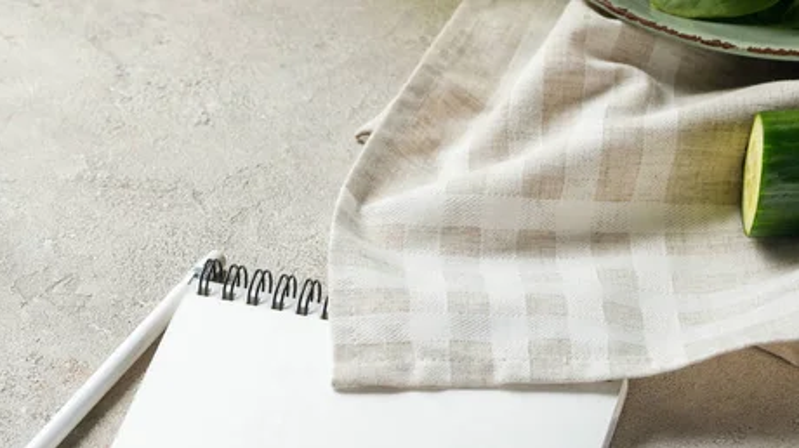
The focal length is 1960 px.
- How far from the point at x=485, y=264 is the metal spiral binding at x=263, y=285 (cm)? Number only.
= 7.3
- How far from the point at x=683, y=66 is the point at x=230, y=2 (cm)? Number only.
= 18.4
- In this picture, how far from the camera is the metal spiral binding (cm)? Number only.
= 63.9
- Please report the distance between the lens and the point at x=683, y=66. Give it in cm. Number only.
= 67.8
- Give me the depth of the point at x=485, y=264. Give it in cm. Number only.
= 64.3
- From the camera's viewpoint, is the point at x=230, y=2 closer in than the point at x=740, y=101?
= No.
